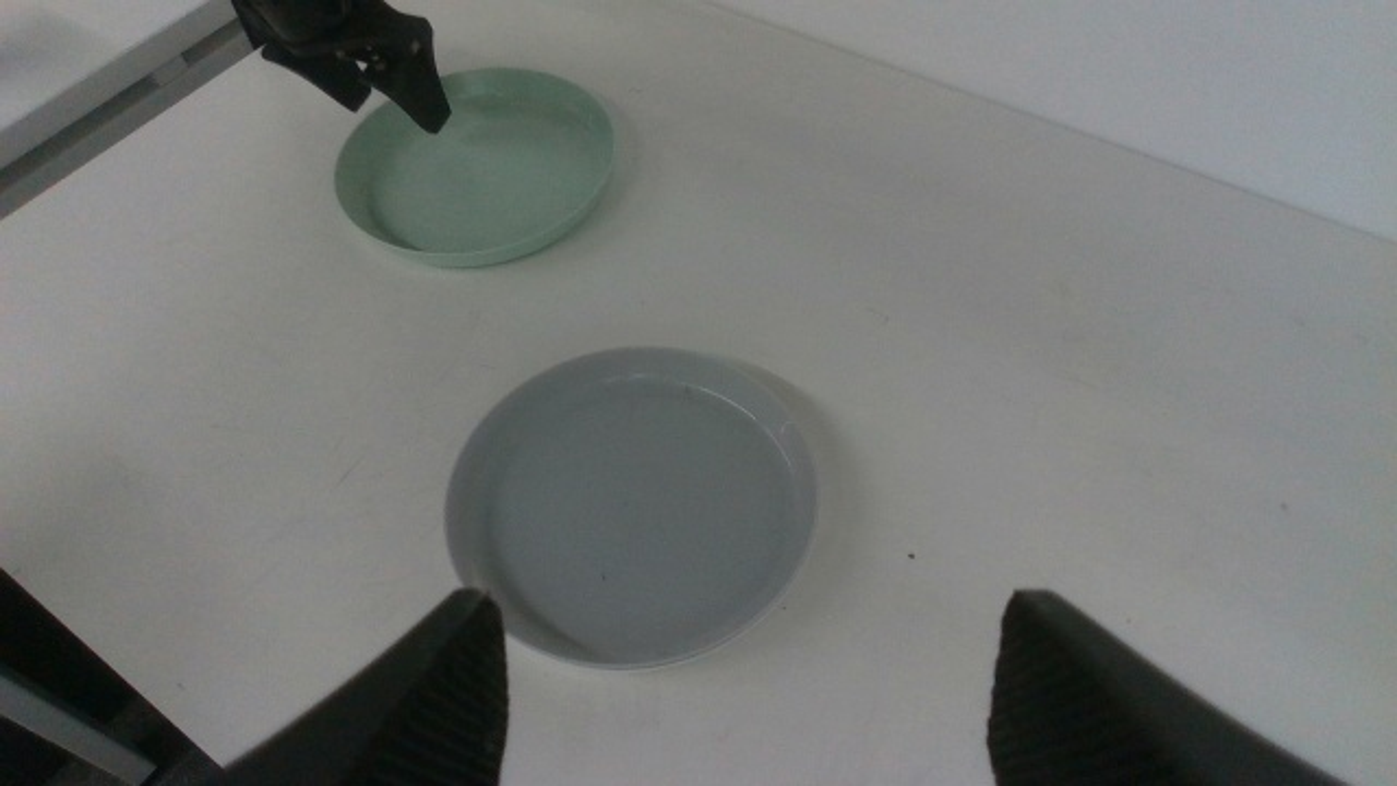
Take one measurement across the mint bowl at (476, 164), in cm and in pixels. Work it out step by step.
Physical size ~ 18.4 cm
Opposite edges: (337, 168), (612, 168)
Size in pixels = 612 - 337 = 275 px
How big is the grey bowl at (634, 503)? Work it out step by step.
Physical size ~ 18.3 cm
Opposite edges: (446, 507), (817, 507)
Size in pixels = 817 - 446 = 371 px
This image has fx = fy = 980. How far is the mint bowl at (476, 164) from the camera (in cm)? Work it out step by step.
Depth = focal length * physical size / size in pixels = 980 * 18.4 / 275 = 65.6 cm
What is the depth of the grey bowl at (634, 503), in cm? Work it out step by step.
Depth = focal length * physical size / size in pixels = 980 * 18.3 / 371 = 48.3 cm
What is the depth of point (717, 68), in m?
0.72
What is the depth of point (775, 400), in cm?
51.7
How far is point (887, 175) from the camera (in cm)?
63.6
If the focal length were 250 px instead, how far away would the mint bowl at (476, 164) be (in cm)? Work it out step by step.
Depth = focal length * physical size / size in pixels = 250 * 18.4 / 275 = 16.7 cm
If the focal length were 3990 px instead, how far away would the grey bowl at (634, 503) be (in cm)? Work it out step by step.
Depth = focal length * physical size / size in pixels = 3990 * 18.3 / 371 = 196.8 cm
